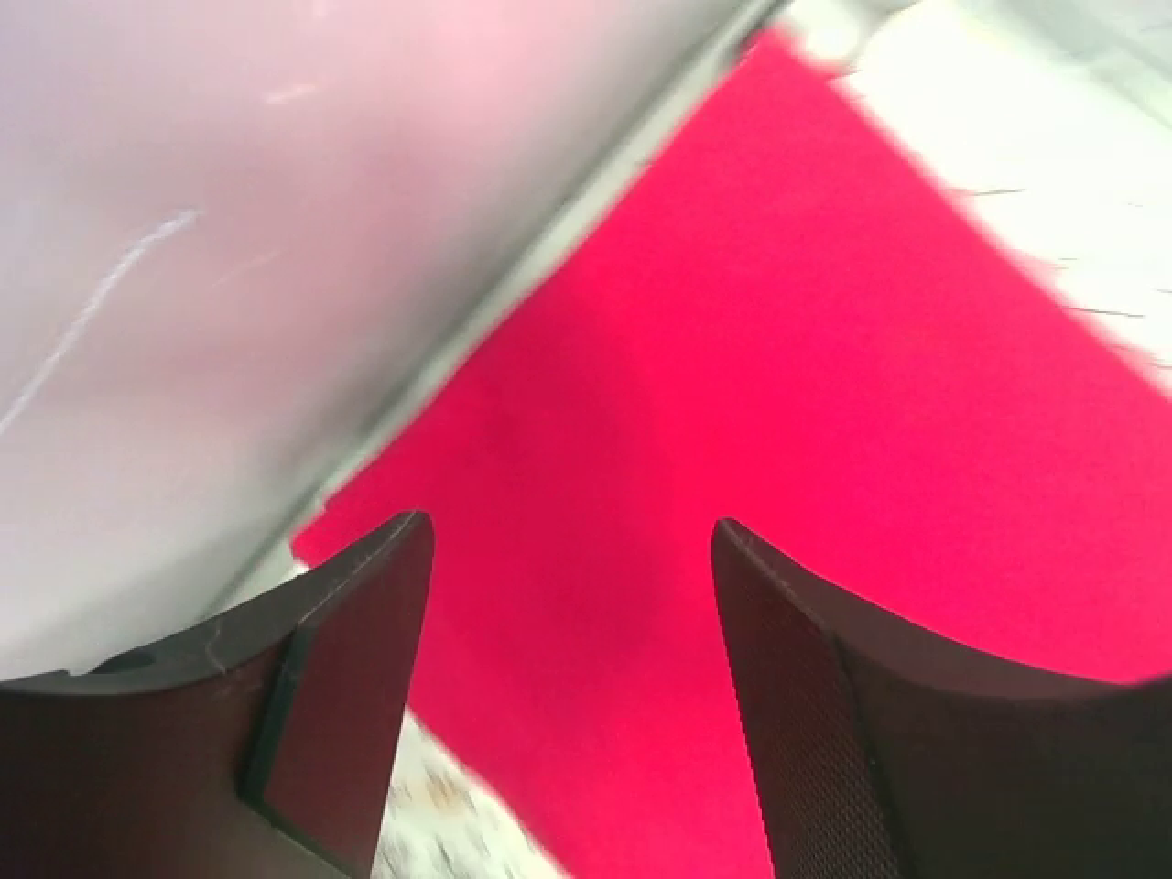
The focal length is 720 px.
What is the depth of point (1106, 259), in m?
0.22
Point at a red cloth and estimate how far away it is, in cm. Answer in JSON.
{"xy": [782, 347], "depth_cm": 21.0}
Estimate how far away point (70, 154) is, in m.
0.10
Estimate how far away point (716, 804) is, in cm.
20.7
